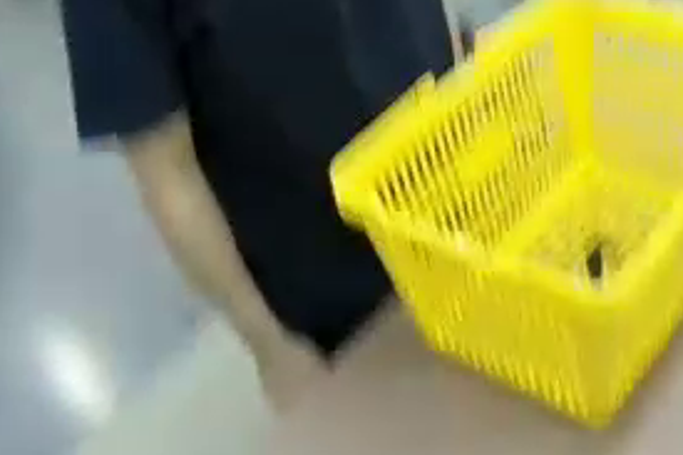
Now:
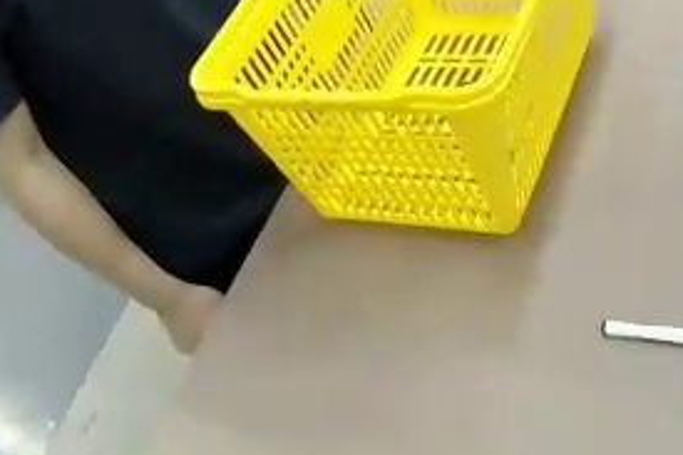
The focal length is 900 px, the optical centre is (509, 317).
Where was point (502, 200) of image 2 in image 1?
[598, 395]
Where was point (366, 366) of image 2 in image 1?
out of view
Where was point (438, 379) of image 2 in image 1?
out of view
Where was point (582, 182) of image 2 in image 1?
[682, 391]
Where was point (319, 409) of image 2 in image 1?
out of view
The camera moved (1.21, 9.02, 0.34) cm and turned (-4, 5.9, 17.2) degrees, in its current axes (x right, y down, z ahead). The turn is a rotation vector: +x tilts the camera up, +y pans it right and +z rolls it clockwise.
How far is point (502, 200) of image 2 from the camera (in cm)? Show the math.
Match in image 1: (598, 395)
Lens distortion: small
Without the rotation = (598, 395) rotated by (4, -5.9, -17.2) degrees = (516, 317)
Shift in y = 317 − 200 = 117 px
Pixels from centre = 317 − 317 = 0 px
Depth = (focal length × move down − pixels from centre × move ahead) ÷ shift = (900 × 9.02 − 0 × 0.34) ÷ 117 = (8118 − 0) ÷ 117 = 8118 ÷ 117 = 69.4 cm
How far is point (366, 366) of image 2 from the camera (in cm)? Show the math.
Match in image 1: out of view, so can't triangulate
Depth ≈ 69.6 cm
